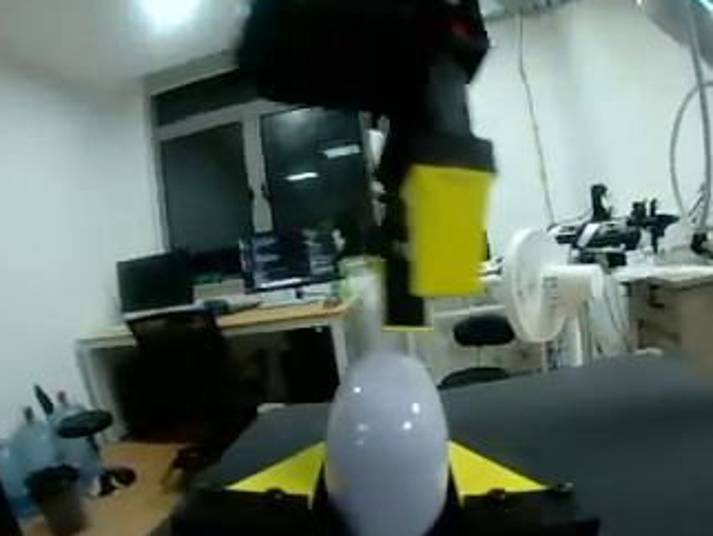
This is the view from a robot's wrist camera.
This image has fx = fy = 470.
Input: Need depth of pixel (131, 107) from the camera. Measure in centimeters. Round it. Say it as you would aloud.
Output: Three hundred twenty-two centimetres
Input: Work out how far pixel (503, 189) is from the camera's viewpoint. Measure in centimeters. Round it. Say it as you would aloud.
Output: Two hundred eighty-four centimetres
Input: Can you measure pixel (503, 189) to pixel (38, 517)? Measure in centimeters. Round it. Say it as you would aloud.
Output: Three hundred twenty-four centimetres
